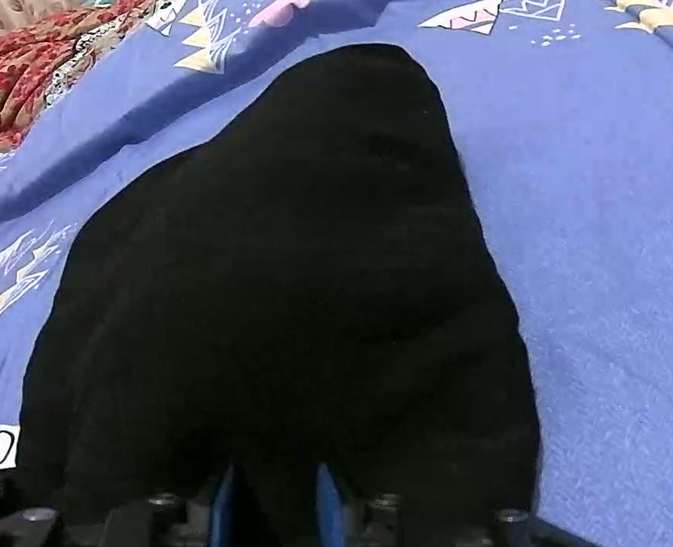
Q1. Does the gap between the lens and the spot at <112, 426> exceed 50 millimetres? Answer in JSON.
A1. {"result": true}

Q2. How much distance separates the camera from the pants at pixel <287, 279> in mm? Answer in JSON.
A2. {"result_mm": 151}

Q3. Say whether the spot at <468, 540> sits closer to the lens than the spot at <452, 192> does. Answer in JSON.
A3. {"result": true}

Q4. Estimate the camera's range to the spot at <375, 96>. Use mm. Answer in JSON.
A4. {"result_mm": 214}

Q5. what is distance of the spot at <207, 298> to the camera
Use mm. Answer in JSON.
A5. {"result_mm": 150}

Q6. Which is nearer in depth, the spot at <546, 23> or the spot at <229, 265>? Answer in JSON.
A6. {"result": "spot at <229, 265>"}

Q7. Measure how far the spot at <452, 192> and the pants at pixel <287, 279> are from each other. Use mm. Answer in JSON.
A7. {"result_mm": 69}

Q8. For the log: distance between the spot at <375, 96> and the spot at <468, 540> in mm? Answer in JSON.
A8. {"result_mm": 173}

